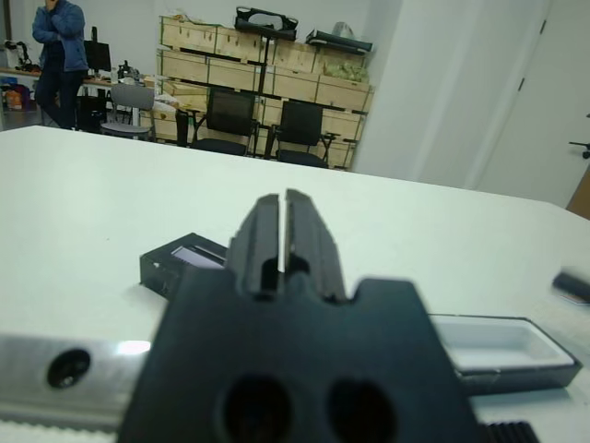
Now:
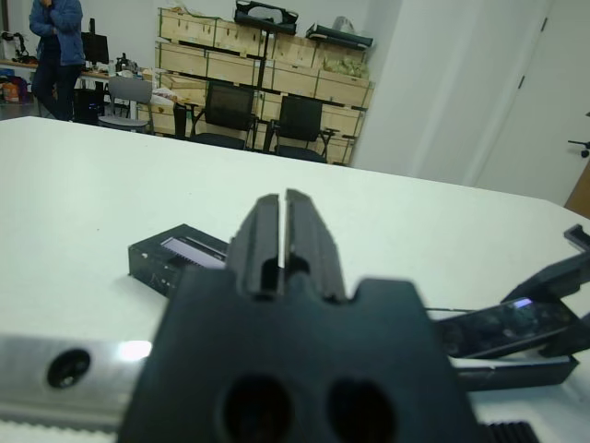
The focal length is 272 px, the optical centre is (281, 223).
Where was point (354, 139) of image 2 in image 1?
[355, 143]
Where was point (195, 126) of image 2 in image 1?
[197, 132]
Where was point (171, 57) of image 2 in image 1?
[172, 64]
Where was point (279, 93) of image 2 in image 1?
[280, 98]
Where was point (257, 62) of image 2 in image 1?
[258, 68]
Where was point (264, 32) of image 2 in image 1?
[264, 39]
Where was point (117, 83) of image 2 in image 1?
[119, 90]
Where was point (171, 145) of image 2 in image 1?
[174, 152]
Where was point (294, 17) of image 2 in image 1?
[294, 24]
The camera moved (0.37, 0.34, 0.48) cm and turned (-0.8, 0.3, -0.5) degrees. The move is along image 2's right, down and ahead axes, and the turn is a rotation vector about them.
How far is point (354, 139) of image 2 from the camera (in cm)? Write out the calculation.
In image 1: (355, 143)
Lens distortion: small
Corrected for the turn = (355, 143) rotated by (0.8, -0.3, 0.5) degrees = (354, 140)
Parallax in y = 140 - 139 = 1 px, too small to triangulate
Depth by eye ≈ 282.2 cm
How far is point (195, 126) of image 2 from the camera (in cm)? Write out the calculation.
In image 1: (197, 132)
Lens distortion: small
Corrected for the turn = (197, 132) rotated by (0.8, -0.3, 0.5) degrees = (196, 127)
Parallax in x = 196 - 195 = 1 px, too small to triangulate
Depth by eye ≈ 244.7 cm
